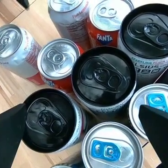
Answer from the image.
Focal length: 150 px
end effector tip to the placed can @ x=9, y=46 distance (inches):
6.2
